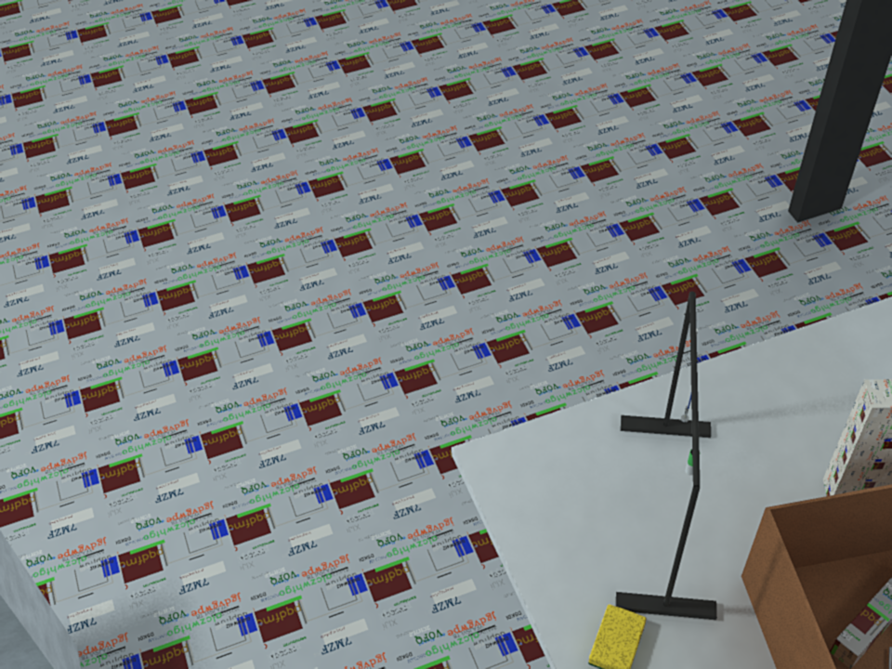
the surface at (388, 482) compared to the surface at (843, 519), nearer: The surface at (843, 519)
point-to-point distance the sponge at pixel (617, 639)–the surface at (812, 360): 0.70 metres
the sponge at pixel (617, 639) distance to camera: 1.81 metres
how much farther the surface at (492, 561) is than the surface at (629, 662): 1.11 metres
